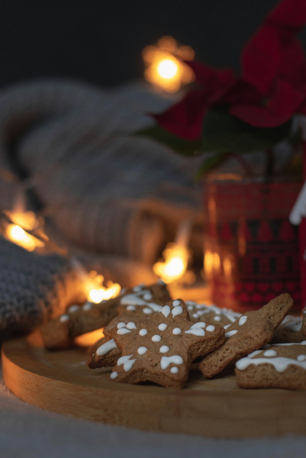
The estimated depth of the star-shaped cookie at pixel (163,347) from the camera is 47.8 cm.
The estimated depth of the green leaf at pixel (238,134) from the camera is 59.8 cm.
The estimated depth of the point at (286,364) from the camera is 45.6 cm.
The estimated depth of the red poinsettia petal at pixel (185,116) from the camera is 61.5 cm.
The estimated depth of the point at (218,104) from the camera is 61.2 cm.
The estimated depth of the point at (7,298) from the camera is 57.7 cm.
